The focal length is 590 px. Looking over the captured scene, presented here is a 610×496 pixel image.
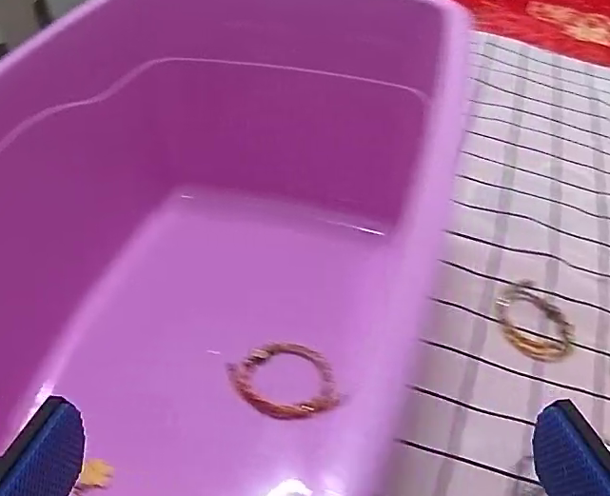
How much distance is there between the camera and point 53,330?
14.27 inches

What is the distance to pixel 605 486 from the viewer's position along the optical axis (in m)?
0.079

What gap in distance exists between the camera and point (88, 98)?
36.1cm

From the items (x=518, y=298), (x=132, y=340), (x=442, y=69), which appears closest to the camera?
(x=442, y=69)

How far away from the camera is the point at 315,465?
317 mm

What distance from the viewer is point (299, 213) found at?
0.465 m

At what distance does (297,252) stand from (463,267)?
12.7 centimetres

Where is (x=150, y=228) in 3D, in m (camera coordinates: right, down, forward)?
(-0.123, -0.015, 0.453)

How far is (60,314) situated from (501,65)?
58.5 cm

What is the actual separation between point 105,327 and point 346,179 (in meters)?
0.208

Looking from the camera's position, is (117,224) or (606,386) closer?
(606,386)

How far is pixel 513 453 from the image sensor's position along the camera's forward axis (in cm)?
32.2

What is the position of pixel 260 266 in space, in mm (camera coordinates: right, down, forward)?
(-33, 13, 428)

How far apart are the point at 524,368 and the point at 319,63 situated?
0.253m

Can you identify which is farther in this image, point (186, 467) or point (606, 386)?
point (606, 386)

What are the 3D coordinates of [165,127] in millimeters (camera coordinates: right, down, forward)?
(-111, -95, 445)

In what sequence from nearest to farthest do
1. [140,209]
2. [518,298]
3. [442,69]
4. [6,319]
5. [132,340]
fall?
1. [442,69]
2. [6,319]
3. [132,340]
4. [518,298]
5. [140,209]

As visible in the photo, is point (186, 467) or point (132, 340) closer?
point (186, 467)

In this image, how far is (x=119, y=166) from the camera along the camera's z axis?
40.9 centimetres

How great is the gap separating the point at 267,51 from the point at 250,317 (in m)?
0.187

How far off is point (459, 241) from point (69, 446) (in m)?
0.387

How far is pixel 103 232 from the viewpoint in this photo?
40.3 cm

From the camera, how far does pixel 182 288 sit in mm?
412
